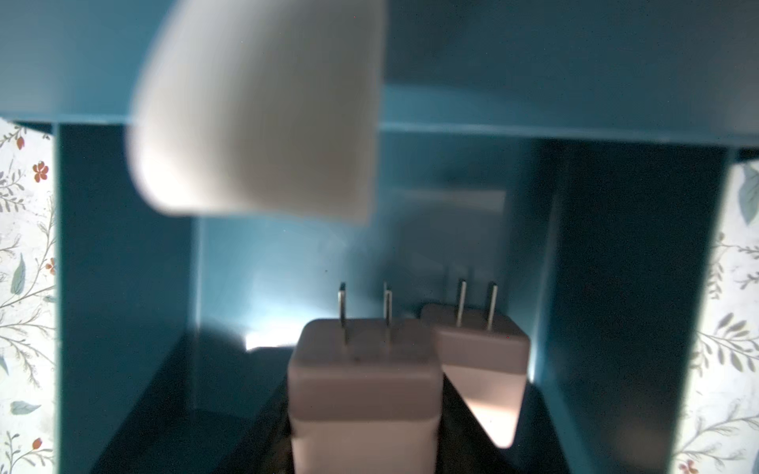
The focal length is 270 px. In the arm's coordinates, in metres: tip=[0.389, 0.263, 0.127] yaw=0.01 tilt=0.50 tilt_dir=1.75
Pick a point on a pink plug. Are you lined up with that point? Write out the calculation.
Pink plug: at (360, 369)
Where the gripper would land: (371, 384)
Gap right in the image ≈ -0.001 m
Gap up in the image ≈ 0.016 m
Image right, in the arm's axes = (cos(yaw), sin(yaw)) = (cos(0.01), sin(0.01)) = (1.000, 0.010)
Image up, in the arm's axes = (-sin(yaw), cos(yaw)) = (-0.010, 1.000)
Move = gap right * image right + gap up * image up = -0.001 * (1.000, 0.010) + 0.016 * (-0.010, 1.000) = (-0.001, 0.016) m
Target = tip + move = (0.389, 0.263) + (-0.001, 0.016) = (0.388, 0.279) m
Length of the move = sqrt((-0.001)^2 + 0.016^2) = 0.016 m
Lined up (within 0.02 m)? 0.016 < 0.02, so yes
